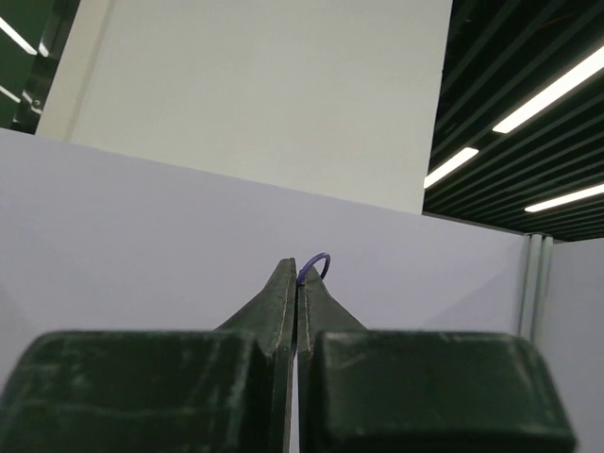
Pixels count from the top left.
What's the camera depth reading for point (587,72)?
~1985 millimeters

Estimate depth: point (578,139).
~2766 millimeters

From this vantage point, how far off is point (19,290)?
~622 millimeters

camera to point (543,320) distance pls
~623 millimeters

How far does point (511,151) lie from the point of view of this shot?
~3080 millimeters

